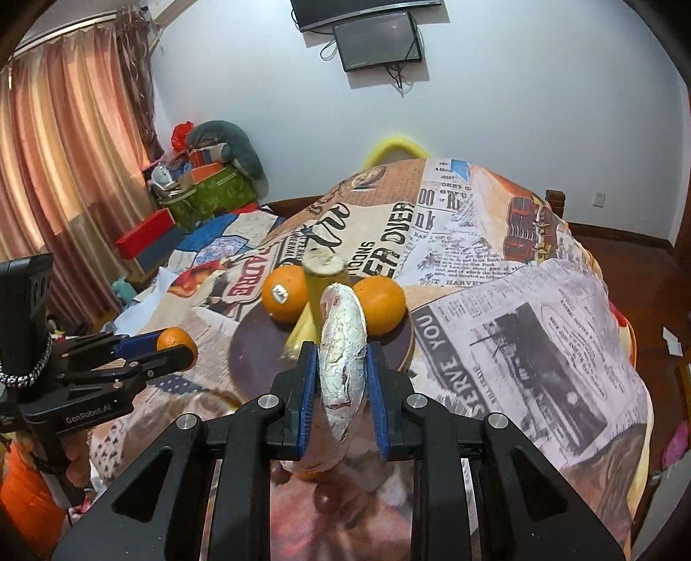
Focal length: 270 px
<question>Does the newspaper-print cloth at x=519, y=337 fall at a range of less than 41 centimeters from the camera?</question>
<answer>yep</answer>
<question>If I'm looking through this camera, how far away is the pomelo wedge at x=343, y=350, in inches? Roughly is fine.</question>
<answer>4 inches</answer>
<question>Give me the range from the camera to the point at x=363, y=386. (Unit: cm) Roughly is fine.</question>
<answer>10 centimeters</answer>
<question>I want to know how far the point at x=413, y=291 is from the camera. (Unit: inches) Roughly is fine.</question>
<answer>12 inches</answer>
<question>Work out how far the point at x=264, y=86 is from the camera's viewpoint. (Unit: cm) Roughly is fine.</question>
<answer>125 centimeters</answer>
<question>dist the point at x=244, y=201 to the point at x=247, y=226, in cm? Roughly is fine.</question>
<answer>79 centimeters</answer>
